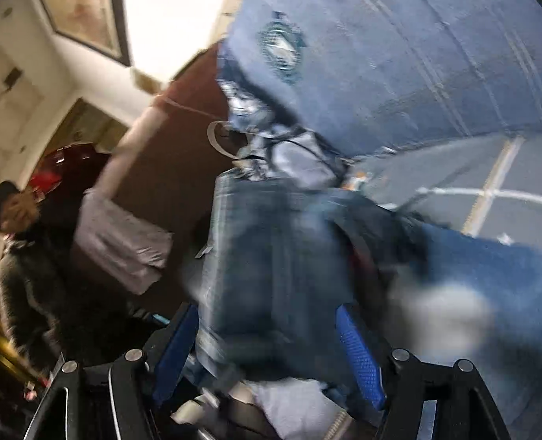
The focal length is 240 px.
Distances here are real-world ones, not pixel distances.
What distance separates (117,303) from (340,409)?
2.285 ft

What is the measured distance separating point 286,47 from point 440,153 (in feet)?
1.11

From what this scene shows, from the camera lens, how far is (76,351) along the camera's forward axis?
0.45 m

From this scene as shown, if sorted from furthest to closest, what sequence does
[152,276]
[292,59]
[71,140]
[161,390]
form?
1. [71,140]
2. [152,276]
3. [292,59]
4. [161,390]

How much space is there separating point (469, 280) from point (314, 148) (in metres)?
0.43

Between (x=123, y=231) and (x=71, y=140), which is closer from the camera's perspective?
(x=123, y=231)

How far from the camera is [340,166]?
510 millimetres

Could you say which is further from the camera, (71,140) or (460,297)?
(71,140)

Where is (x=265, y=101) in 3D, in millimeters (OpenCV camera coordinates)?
(-12, -301, 560)

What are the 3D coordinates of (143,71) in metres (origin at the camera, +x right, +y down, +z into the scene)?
(-0.800, -0.981, 1.187)

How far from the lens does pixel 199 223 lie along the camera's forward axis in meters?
0.65

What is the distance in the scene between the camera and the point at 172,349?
0.07m

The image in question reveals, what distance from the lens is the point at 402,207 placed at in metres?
0.29

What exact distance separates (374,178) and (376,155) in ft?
0.23

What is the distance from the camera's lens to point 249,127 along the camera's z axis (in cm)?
54.2

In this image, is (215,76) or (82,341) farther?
(215,76)

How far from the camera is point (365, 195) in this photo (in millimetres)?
391

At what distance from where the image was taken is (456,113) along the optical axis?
0.797 ft

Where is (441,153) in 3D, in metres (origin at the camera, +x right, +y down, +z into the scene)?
(0.255, -0.108, 0.291)

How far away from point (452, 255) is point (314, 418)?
229 mm

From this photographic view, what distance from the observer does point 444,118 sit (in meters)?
0.27

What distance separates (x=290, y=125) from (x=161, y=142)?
385mm

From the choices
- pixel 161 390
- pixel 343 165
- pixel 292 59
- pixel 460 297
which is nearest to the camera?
pixel 161 390
